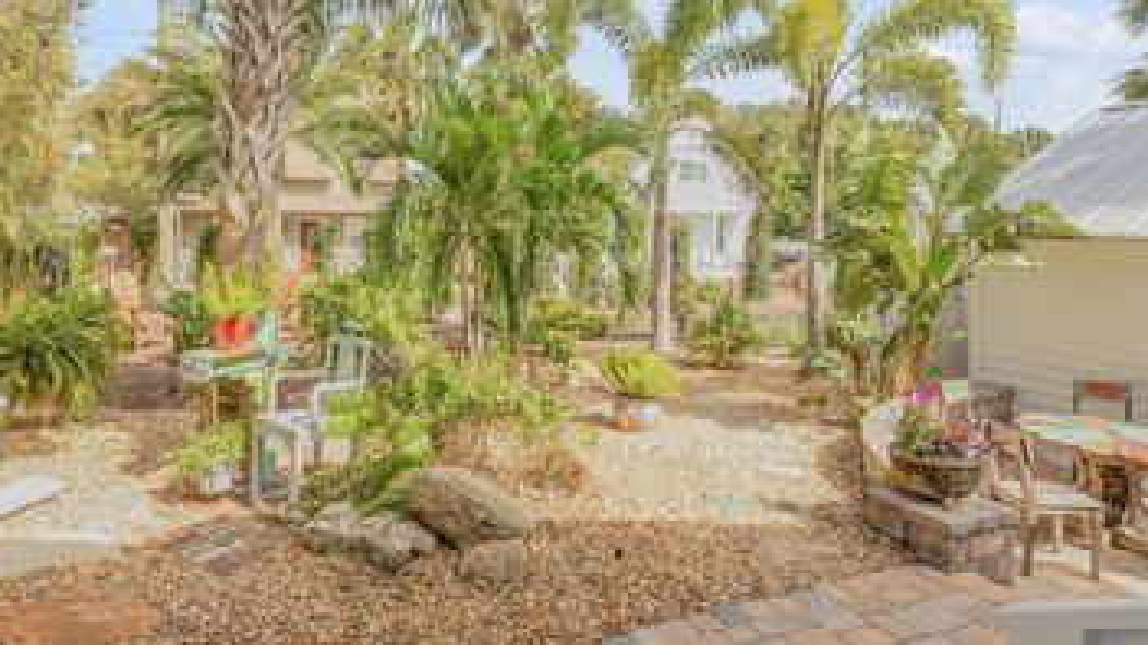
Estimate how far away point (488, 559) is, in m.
4.285
